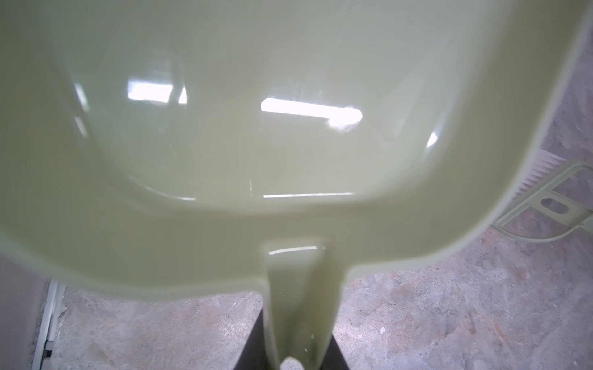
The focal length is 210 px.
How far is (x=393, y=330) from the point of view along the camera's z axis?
0.291 metres

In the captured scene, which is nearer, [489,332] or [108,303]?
[108,303]

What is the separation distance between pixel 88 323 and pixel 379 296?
0.371 m

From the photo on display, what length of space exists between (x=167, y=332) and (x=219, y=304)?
0.221 ft

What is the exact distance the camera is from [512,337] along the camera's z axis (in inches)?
12.34

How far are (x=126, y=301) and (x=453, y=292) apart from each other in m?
0.452

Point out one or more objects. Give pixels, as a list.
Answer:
- dustpan (224, 154)

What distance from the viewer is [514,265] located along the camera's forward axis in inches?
12.90

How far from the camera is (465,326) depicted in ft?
1.001

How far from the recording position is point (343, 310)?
28.5 centimetres

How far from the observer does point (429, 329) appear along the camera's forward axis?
29.8 centimetres

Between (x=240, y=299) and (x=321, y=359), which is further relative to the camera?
(x=240, y=299)

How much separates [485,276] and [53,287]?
0.594 m

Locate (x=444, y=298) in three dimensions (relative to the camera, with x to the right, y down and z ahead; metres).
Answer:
(0.235, 0.142, 0.306)

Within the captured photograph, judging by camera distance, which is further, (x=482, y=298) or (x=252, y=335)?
(x=482, y=298)

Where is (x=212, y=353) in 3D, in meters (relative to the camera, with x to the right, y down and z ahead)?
(-0.092, 0.183, 0.259)

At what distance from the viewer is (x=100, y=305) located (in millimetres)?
250

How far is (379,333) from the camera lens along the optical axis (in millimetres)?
288
